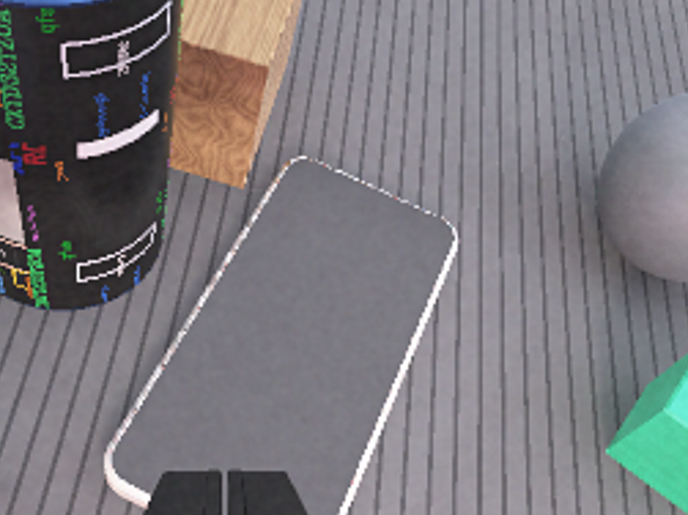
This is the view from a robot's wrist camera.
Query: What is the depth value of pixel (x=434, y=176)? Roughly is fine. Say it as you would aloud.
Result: thirty-two centimetres
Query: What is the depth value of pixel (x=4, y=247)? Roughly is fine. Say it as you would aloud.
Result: twenty-two centimetres
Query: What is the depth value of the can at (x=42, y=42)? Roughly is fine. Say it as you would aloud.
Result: sixteen centimetres
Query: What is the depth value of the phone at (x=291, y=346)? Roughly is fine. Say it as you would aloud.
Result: twenty-five centimetres
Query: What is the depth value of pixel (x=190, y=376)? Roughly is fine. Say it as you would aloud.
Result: twenty-four centimetres
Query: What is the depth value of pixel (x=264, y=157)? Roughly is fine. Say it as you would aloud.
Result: thirty-one centimetres
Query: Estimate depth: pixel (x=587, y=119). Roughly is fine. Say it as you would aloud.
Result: thirty-seven centimetres
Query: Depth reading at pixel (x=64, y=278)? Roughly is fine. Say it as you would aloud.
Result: twenty-three centimetres
